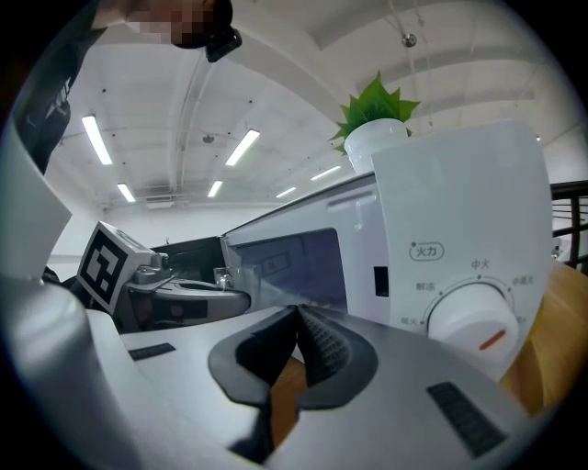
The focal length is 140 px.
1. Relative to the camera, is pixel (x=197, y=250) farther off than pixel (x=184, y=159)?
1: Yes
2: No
2: No
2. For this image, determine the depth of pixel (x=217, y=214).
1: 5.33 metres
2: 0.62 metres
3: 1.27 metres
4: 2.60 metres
1: 5.33 metres
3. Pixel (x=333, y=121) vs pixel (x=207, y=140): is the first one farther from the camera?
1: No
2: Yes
1: No
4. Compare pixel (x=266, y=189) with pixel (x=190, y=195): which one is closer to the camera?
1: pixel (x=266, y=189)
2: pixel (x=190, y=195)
2: pixel (x=190, y=195)
